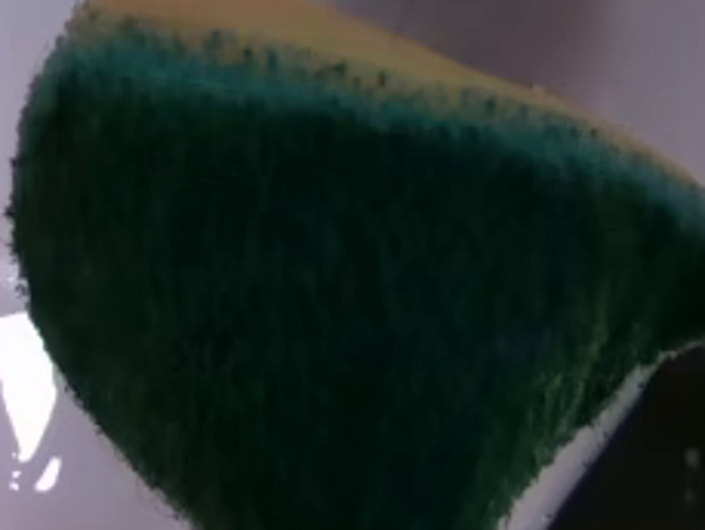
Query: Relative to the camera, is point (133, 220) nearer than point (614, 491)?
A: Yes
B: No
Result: A
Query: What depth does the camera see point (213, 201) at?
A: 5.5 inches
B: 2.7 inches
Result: B
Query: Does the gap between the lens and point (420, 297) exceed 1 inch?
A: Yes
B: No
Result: A
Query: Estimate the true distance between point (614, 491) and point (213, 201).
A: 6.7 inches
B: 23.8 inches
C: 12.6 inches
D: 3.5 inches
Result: A
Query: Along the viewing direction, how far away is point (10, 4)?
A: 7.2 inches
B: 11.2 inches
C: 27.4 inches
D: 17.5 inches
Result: A
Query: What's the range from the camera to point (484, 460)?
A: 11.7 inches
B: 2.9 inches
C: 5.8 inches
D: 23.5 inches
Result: B
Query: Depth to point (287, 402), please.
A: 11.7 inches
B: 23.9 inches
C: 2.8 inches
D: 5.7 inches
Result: C
